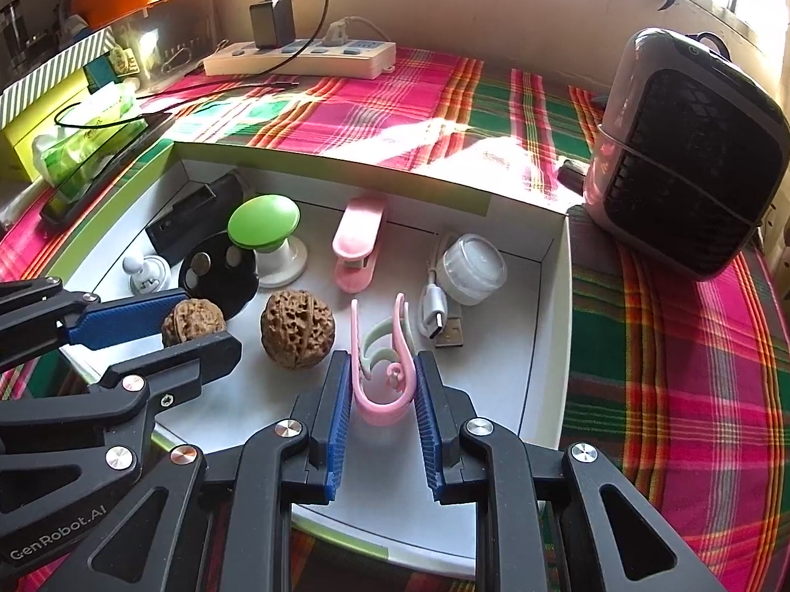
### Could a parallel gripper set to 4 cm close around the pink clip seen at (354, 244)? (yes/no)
Yes

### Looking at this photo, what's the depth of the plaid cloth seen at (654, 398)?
11.9 cm

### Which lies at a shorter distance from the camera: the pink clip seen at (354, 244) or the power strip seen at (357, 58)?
The pink clip

